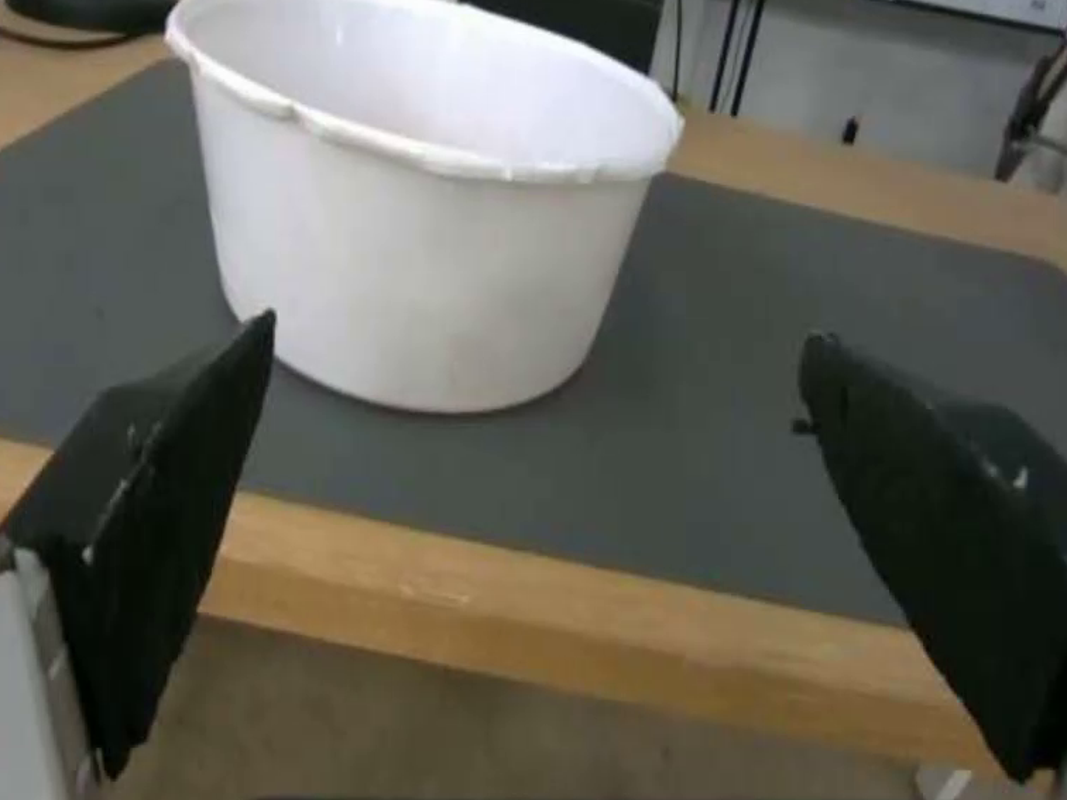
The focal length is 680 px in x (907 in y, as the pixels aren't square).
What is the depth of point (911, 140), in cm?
295.5
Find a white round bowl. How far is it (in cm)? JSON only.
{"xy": [419, 191], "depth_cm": 23.1}
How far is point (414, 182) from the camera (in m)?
0.23
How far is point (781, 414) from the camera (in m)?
0.34
